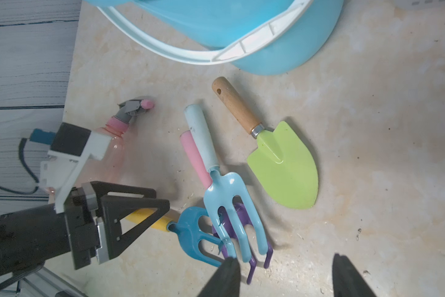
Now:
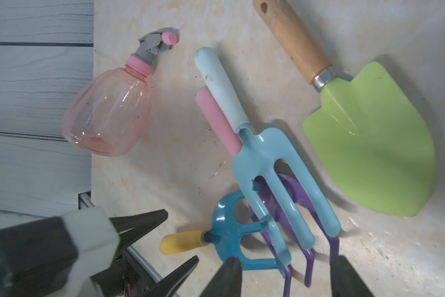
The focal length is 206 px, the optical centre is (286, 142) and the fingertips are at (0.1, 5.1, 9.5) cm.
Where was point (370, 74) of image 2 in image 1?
[281, 128]
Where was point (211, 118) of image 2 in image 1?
[191, 156]
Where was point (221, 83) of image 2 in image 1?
[201, 134]
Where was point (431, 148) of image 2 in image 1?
[315, 167]
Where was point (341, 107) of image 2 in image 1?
[268, 147]
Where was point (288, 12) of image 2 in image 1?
[234, 94]
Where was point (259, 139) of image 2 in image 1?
[224, 179]
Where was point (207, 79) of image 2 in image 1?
[191, 129]
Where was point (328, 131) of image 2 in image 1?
[263, 163]
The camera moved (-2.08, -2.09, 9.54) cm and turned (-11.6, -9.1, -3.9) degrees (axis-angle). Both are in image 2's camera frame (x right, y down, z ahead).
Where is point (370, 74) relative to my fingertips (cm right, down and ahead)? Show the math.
Match in image 1: (281, 128)
Lens distortion: small
Corrected for the turn = (281, 128) rotated by (11.6, 9.1, 3.9) degrees = (317, 85)
Parallax in x = 317 - 370 = -53 px
Pixels from centre = 317 - 286 = 31 px
Depth = (focal length · move right - pixels from centre · move ahead) / parallax = (206 · (-2.08) - 31 · 9.54) / (-53) = (-428.48 - 295.74) / (-53) = -724.22 / (-53) = 13.7 cm
Right of the camera ≈ 5.6 cm
Down from the camera ≈ -4.2 cm
Offset = (right, down, depth) - fingertips = (5.6, -4.2, 13.7) - (0.1, 5.1, 9.5) = (5.5, -9.3, 4.2) cm
Between the fingers? no
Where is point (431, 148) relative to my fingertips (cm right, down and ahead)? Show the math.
Match in image 1: (315, 167)
Lens distortion: small
Corrected for the turn = (315, 167) rotated by (11.6, 9.1, 3.9) degrees = (349, 128)
Parallax in x = 349 - 431 = -82 px
Pixels from centre = 349 - 286 = 63 px
Depth = (focal length · move right - pixels from centre · move ahead) / parallax = (206 · (-2.08) - 63 · 9.54) / (-82) = (-428.48 - 601.02) / (-82) = -1029.5 / (-82) = 12.6 cm
Right of the camera = (x - centre x) · depth / focal length = (431 - 286) · 12.6 / 206 = 8.9 cm
Down from the camera = (y - centre y) · depth / focal length = (148 - 142) · 12.6 / 206 = 0.4 cm
Offset = (right, down, depth) - fingertips = (8.9, 0.4, 12.6) - (0.1, 5.1, 9.5) = (8.8, -4.7, 3.1) cm
Between the fingers? no
